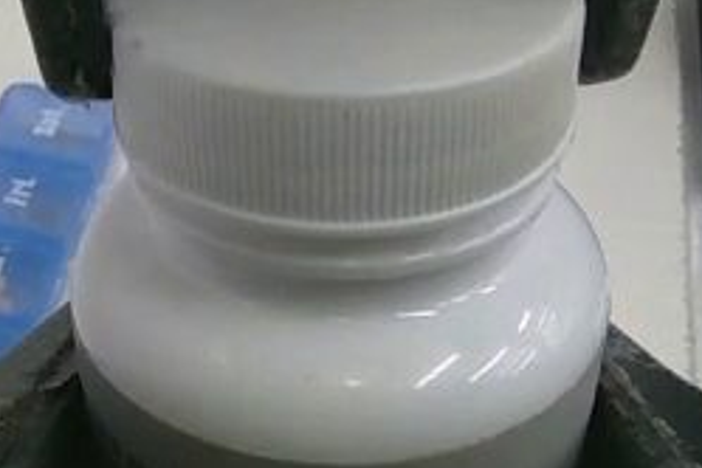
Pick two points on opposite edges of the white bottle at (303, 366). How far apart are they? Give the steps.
Actual span: about 4.4 cm
Edge pixels: (85, 366), (596, 366)
Span in pixels = 596 - 85 = 511 px
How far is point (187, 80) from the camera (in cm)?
7.9
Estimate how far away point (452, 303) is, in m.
0.088
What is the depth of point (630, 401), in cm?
10.1
